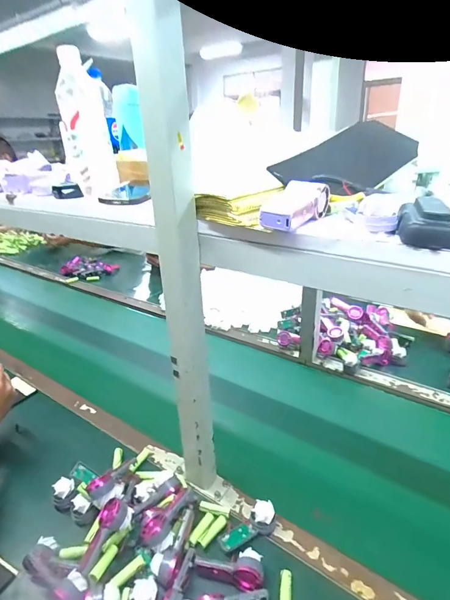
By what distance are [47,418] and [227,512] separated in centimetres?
48.1

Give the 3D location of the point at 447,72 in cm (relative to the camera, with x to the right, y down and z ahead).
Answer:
(87.2, -89.1, 144.2)

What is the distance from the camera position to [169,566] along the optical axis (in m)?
0.481

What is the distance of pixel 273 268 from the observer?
0.447m

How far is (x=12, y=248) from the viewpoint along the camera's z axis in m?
1.978

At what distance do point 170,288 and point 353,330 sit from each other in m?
0.677

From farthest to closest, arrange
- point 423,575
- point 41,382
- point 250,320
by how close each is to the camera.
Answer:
point 250,320, point 41,382, point 423,575

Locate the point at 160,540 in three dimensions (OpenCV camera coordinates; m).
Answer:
(-0.088, 0.327, 0.500)

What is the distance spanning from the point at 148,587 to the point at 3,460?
444 mm

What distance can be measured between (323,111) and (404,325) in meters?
0.699

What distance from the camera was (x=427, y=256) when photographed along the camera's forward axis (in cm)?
31.8

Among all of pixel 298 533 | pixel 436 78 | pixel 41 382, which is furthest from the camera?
pixel 436 78

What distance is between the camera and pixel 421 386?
84.1cm

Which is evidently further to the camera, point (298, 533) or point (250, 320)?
point (250, 320)

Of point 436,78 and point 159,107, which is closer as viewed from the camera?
point 159,107

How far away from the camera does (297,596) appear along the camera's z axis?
475mm

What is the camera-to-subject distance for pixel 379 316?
103.2cm

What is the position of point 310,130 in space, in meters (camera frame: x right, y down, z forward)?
(0.166, -0.331, 0.719)

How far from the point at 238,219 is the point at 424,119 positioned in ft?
5.108

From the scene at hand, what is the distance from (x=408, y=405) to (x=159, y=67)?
790 mm

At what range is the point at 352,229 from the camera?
1.225 ft

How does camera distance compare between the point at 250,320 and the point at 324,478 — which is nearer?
the point at 324,478

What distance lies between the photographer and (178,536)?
0.519 meters
